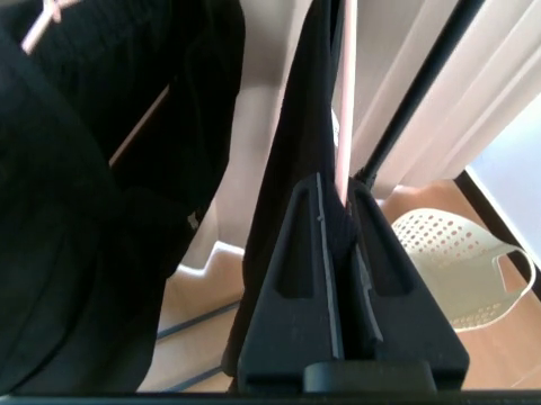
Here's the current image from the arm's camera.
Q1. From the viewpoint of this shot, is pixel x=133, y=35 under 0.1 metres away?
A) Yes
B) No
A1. B

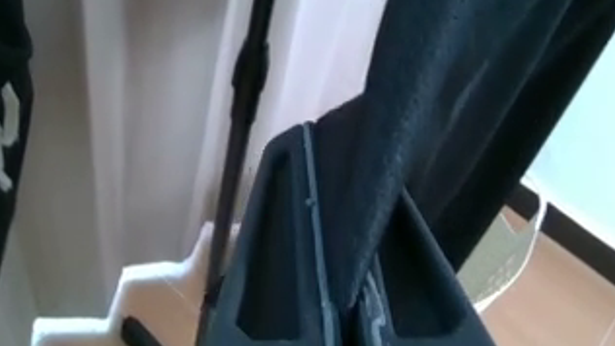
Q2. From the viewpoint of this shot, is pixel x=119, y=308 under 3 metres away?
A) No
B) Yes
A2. B

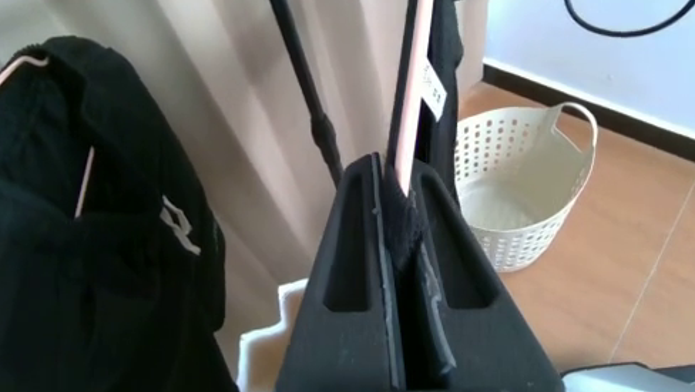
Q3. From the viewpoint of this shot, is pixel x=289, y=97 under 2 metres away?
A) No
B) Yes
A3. B

